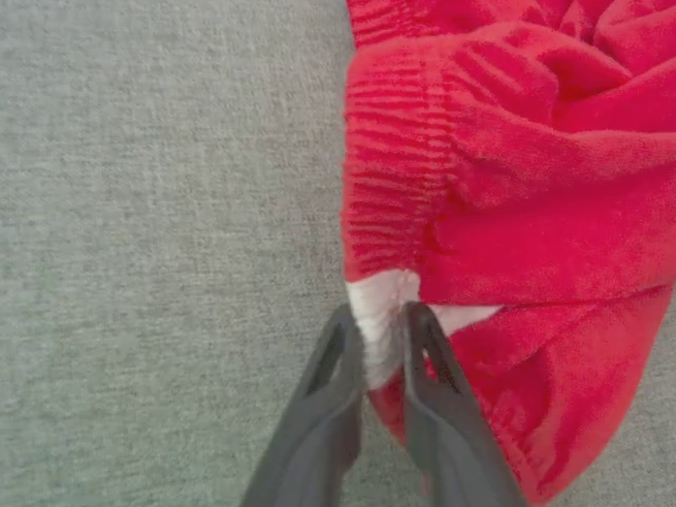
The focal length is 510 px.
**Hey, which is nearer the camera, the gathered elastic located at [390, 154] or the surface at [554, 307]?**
The gathered elastic located at [390, 154]

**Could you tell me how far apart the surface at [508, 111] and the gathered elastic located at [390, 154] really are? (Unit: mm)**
27 millimeters

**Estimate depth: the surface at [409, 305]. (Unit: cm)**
10.0 centimeters

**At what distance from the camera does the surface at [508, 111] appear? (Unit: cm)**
9.8 centimeters

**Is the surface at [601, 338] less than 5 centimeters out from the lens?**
No

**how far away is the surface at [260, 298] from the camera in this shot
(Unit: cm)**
12.5 centimeters

